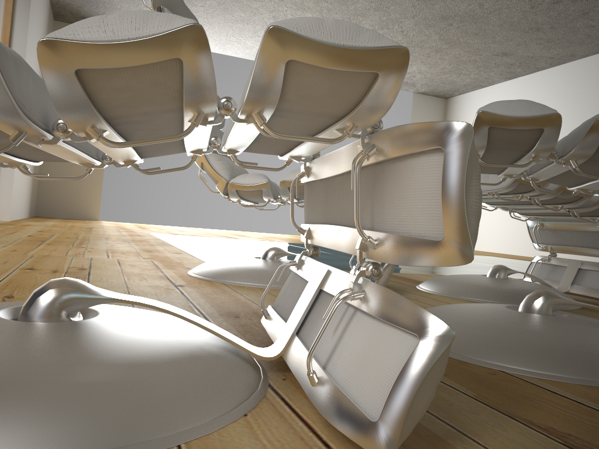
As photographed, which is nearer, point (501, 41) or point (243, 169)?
point (243, 169)

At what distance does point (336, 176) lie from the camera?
2.29 feet

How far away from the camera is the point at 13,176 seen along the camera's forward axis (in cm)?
445

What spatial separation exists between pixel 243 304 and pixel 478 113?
686 millimetres

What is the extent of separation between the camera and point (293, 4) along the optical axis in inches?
213

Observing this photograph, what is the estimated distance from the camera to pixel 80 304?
62cm

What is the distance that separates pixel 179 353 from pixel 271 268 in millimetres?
1060

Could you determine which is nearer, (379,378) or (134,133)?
(379,378)

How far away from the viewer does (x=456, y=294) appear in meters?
1.68

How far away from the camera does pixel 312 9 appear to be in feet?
18.0

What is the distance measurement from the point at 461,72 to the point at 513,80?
2.53 feet

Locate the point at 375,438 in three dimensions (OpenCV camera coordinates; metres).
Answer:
(0.06, 0.19, 0.43)

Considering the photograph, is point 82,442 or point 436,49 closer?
point 82,442

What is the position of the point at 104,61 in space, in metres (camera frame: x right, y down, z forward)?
(-0.15, -0.11, 0.39)

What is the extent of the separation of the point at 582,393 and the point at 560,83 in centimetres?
674

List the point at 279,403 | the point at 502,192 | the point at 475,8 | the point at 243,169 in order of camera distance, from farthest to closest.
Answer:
1. the point at 475,8
2. the point at 243,169
3. the point at 502,192
4. the point at 279,403

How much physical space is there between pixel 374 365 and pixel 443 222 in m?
0.14

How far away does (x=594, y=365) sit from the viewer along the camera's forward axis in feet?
2.58

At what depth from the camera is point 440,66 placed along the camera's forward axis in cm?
698

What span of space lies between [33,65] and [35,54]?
0.65ft

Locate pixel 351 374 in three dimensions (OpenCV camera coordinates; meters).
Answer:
(0.05, 0.15, 0.48)

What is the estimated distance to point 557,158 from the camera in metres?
0.89

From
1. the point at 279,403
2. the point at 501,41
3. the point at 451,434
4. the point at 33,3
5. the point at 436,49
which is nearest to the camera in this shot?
the point at 451,434
